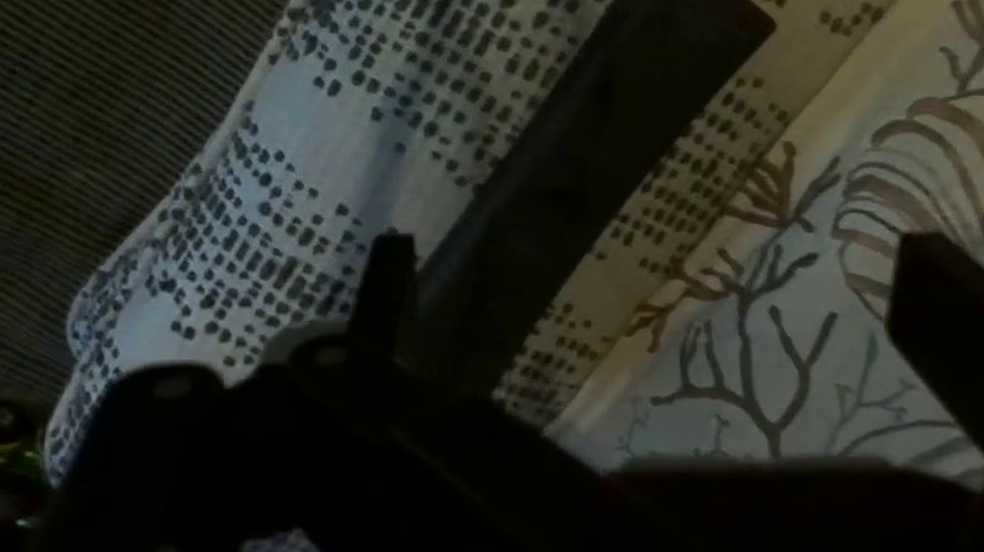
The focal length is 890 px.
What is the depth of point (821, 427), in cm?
31.4
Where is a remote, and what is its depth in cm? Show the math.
Position in the image: (601, 120)
Opposite edges: (519, 136), (617, 212)
Span in pixels = √((617 − 519)² + (212 − 136)²) = 124 px
Physical span ≈ 4.8 cm
Depth = focal length × physical span / span in pixels = 890 × 4.8 / 124 = 34.5 cm
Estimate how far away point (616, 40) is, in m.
0.315
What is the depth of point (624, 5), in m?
0.313
